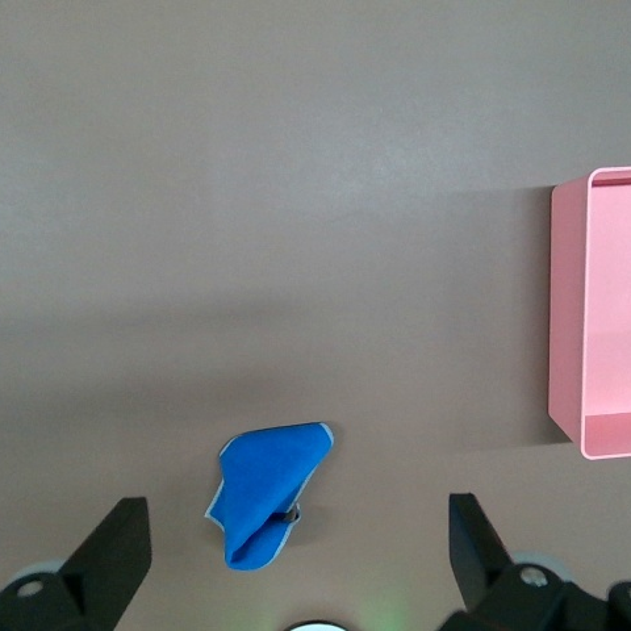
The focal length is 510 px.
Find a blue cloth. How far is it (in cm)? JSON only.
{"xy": [270, 466], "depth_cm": 62.2}
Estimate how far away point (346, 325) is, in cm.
63.8
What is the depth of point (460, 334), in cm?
64.6
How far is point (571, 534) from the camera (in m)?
0.704
